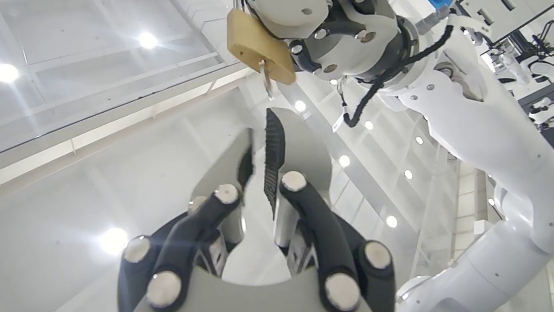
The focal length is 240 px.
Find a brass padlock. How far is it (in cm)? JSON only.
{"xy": [251, 43], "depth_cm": 13.5}
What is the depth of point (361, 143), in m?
4.71
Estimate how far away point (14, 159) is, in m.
2.13
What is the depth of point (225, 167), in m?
0.10
